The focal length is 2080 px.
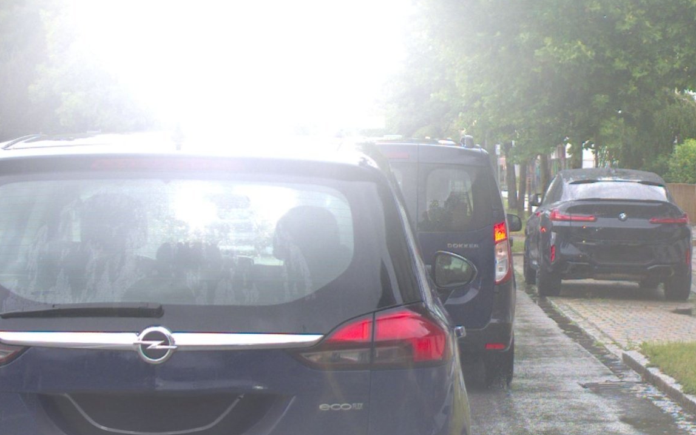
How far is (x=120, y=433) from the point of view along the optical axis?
5.62m

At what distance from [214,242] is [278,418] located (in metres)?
0.52

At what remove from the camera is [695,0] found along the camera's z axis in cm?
3838

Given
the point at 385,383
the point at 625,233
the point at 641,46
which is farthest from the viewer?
the point at 641,46

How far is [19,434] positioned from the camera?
5.79m

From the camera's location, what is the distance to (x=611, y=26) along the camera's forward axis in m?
37.6

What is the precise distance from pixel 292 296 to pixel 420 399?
18.5 inches

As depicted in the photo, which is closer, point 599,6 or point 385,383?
point 385,383

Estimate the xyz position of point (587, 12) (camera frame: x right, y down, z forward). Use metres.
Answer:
(4.34, -3.69, 37.56)

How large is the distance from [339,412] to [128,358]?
0.60 m

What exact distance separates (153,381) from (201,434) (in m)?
0.21

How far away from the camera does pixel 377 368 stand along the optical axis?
588cm

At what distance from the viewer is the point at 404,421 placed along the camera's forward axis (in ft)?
19.1

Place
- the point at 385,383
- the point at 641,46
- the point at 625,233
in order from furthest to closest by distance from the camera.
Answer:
the point at 641,46 > the point at 625,233 > the point at 385,383

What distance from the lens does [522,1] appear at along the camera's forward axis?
3802 centimetres

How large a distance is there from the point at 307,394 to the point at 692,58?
31.8m

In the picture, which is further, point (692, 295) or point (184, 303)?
point (692, 295)

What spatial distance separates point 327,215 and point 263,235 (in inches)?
7.4

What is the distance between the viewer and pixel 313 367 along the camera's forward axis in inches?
227

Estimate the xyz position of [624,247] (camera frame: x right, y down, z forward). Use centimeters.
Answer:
(337, 37, 2527)

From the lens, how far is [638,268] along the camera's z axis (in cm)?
2537

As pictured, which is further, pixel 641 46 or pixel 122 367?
pixel 641 46

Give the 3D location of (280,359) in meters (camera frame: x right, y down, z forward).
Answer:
(-0.19, 0.39, 5.75)
